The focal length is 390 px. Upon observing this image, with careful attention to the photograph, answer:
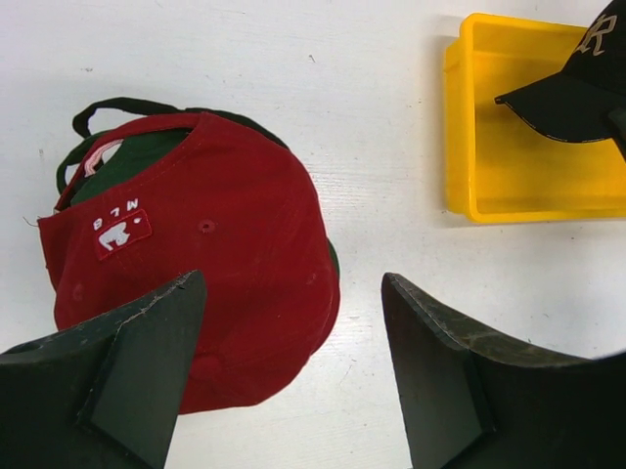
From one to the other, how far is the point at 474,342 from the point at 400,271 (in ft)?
1.412

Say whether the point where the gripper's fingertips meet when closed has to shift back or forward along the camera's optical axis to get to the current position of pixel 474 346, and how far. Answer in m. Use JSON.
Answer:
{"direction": "back", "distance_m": 0.073}

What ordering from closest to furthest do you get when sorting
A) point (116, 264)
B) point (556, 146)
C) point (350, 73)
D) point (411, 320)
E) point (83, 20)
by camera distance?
point (411, 320)
point (116, 264)
point (83, 20)
point (350, 73)
point (556, 146)

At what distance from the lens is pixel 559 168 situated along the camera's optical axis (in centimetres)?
55.8

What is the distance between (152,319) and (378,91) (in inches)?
17.94

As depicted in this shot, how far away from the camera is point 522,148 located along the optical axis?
0.541 meters

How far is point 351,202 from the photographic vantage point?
18.89 inches

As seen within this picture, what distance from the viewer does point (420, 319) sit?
99 millimetres

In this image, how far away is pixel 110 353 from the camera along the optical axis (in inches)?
3.17

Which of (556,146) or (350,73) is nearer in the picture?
(350,73)

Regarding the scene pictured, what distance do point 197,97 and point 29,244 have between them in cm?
23.5

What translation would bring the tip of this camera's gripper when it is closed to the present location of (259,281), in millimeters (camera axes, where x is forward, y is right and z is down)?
(67, -20, 8)

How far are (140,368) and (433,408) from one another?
7.2 centimetres

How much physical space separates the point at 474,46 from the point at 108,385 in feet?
1.859

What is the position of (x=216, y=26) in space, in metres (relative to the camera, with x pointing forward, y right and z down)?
(0.433, -0.101, -0.241)

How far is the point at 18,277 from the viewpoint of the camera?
39.0 centimetres

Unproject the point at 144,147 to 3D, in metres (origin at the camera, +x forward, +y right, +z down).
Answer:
(0.224, -0.095, -0.054)

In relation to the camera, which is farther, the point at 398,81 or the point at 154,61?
the point at 398,81

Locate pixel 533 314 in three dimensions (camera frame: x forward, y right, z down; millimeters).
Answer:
(557, 333, 111)

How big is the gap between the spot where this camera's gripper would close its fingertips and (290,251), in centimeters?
8.0

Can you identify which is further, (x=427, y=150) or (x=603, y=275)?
(x=603, y=275)

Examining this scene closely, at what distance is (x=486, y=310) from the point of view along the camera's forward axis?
536mm

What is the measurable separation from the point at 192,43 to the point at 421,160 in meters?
0.311

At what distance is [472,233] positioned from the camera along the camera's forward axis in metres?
0.527

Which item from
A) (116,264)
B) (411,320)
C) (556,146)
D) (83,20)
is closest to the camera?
(411,320)

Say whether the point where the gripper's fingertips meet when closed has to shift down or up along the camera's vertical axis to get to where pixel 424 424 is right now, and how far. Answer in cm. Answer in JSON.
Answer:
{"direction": "down", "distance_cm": 3.0}

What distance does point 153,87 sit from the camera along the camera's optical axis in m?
0.418
